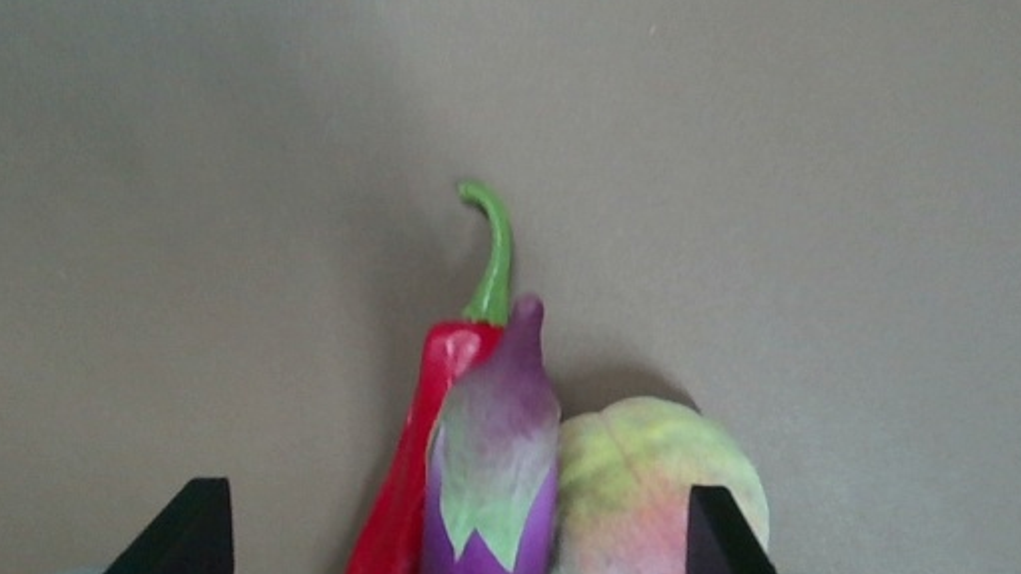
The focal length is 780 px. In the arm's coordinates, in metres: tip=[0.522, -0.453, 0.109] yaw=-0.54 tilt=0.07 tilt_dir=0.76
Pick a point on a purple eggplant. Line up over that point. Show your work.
Purple eggplant: pixel (492, 457)
Spot straight below the gripper: (466, 486)
Offset right in the image ~ 0.007 m
Offset up in the image ~ 0.008 m
Image right, in the arm's axes = (cos(yaw), sin(yaw)) = (cos(-0.54), sin(-0.54)) = (0.858, -0.514)
Image up, in the arm's axes = (-sin(yaw), cos(yaw)) = (0.514, 0.858)
Move = offset right * image right + offset up * image up = 0.007 * (0.858, -0.514) + 0.008 * (0.514, 0.858) = (0.010, 0.003) m
New position = tip + move = (0.522, -0.453) + (0.010, 0.003) = (0.532, -0.450) m
Distance to move = sqrt(0.010**2 + 0.003**2) = 0.010 m
Lined up before moving (within 0.02 m)? 0.010 < 0.02, so yes
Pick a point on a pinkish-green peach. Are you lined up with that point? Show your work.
Pinkish-green peach: pixel (634, 457)
Spot straight below the gripper: (466, 486)
Offset right in the image ~ 0.046 m
Offset up in the image ~ -0.003 m
Image right, in the arm's axes = (cos(yaw), sin(yaw)) = (cos(-0.54), sin(-0.54)) = (0.858, -0.514)
Image up, in the arm's axes = (-sin(yaw), cos(yaw)) = (0.514, 0.858)
Move = offset right * image right + offset up * image up = 0.046 * (0.858, -0.514) + (-0.003) * (0.514, 0.858) = (0.038, -0.026) m
New position = tip + move = (0.522, -0.453) + (0.038, -0.026) = (0.560, -0.479) m
Distance to move = sqrt(0.038**2 + (-0.026)**2) = 0.046 m
Lined up (within 0.02 m)? 0.046 >= 0.02, so no
